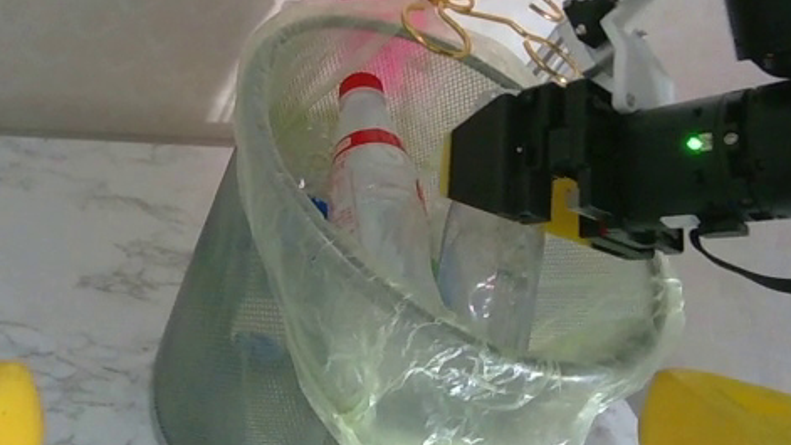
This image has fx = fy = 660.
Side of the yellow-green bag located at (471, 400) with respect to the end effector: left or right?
right
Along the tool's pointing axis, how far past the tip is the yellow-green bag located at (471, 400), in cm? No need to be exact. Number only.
12
